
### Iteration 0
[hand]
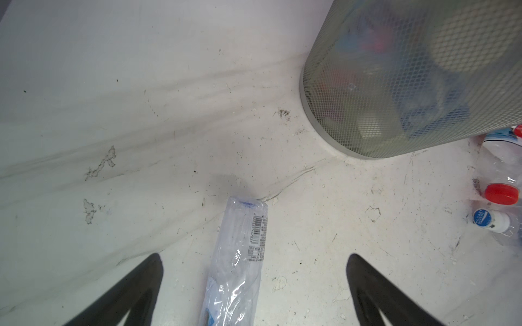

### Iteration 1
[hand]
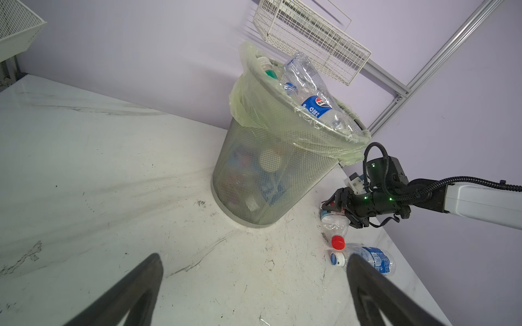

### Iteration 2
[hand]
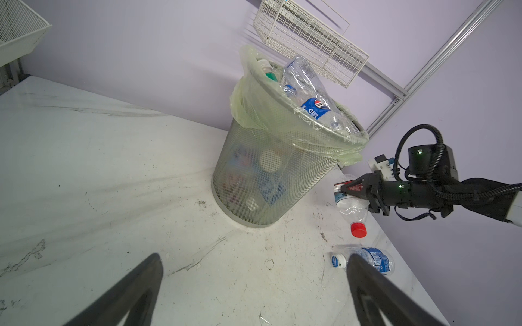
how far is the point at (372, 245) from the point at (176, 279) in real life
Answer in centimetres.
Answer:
60.5 cm
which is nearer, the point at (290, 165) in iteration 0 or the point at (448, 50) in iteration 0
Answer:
the point at (448, 50) in iteration 0
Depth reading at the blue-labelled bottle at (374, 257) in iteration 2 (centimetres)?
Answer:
46.8 cm
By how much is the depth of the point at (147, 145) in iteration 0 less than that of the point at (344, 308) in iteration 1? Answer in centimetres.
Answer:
15.5 cm
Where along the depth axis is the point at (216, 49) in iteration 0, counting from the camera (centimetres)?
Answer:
29.7 cm
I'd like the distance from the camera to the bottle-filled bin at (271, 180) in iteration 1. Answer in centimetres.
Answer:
34.1 cm
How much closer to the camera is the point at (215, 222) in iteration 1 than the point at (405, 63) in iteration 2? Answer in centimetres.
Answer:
28.9 cm
